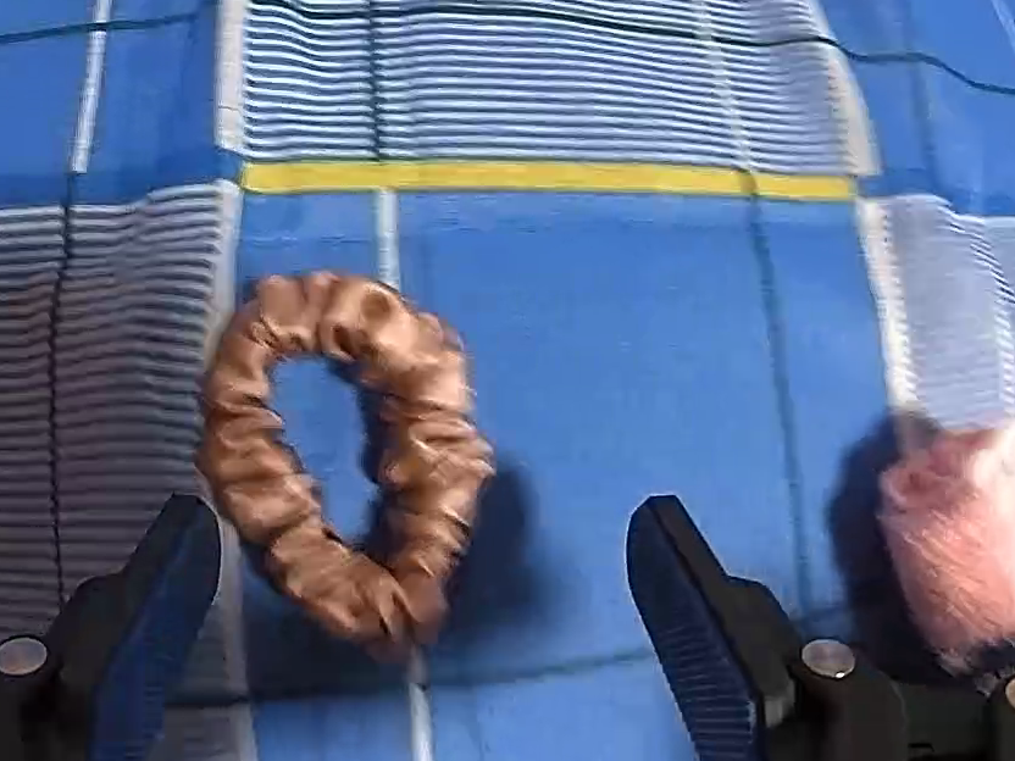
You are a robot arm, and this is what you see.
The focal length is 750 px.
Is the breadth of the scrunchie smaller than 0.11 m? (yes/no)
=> yes
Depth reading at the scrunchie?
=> 0.141 m
